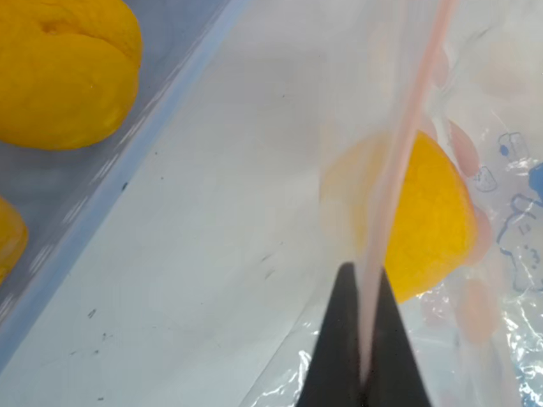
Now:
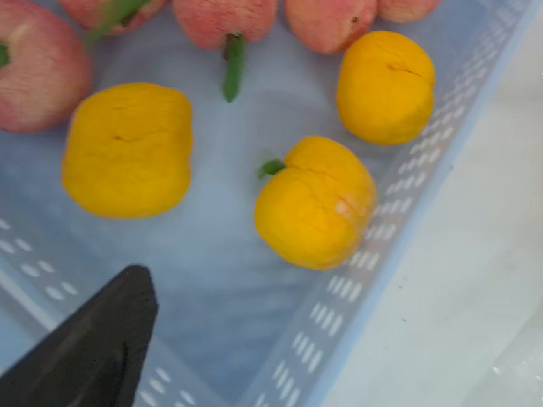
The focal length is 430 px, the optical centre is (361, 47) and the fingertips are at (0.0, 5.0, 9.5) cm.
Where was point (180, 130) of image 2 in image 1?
out of view
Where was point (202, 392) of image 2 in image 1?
out of view
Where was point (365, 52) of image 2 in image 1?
[2, 4]
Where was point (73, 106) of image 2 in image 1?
out of view
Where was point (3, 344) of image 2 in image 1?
out of view
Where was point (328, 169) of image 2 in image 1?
out of view
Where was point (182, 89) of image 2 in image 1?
out of view
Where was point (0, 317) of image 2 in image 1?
out of view
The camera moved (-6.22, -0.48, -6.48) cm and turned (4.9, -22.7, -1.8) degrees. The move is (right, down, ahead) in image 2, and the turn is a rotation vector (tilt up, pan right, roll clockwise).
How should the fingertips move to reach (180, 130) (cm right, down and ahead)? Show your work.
Same point in image 1: out of view, so can't triangulate
Depth ≈ 21.4 cm
Right of the camera ≈ -9.0 cm
Down from the camera ≈ 3.8 cm
Offset = (right, down, depth) - fingertips = (-9.0, 3.8, 21.4) - (0.0, 5.0, 9.5) = (-9.0, -1.2, 11.9) cm
If I closed now, would that point be between the fingertips? no
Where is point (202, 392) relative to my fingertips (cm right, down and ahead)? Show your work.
Same point in image 1: out of view, so can't triangulate
Depth ≈ 21.3 cm
Right of the camera ≈ -7.9 cm
Down from the camera ≈ 16.0 cm
Offset = (right, down, depth) - fingertips = (-7.9, 16.0, 21.3) - (0.0, 5.0, 9.5) = (-7.9, 11.0, 11.8) cm
If I closed now, would that point be between the fingertips? no
